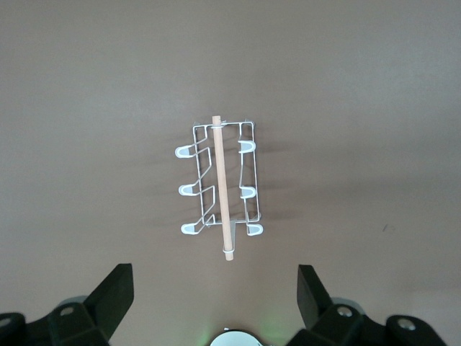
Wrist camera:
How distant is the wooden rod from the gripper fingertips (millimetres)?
Approximately 323 mm
